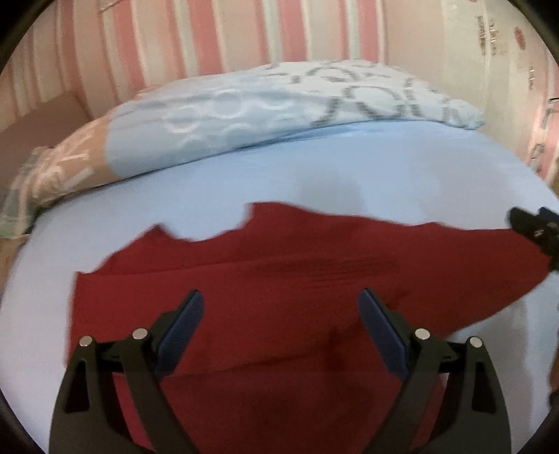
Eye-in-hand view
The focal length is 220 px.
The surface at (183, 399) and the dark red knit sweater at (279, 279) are 14.6cm apart.
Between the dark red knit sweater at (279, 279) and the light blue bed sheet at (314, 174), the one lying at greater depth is the light blue bed sheet.
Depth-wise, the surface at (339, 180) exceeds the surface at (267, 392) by 19.4cm.
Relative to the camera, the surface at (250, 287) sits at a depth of 20.1cm.
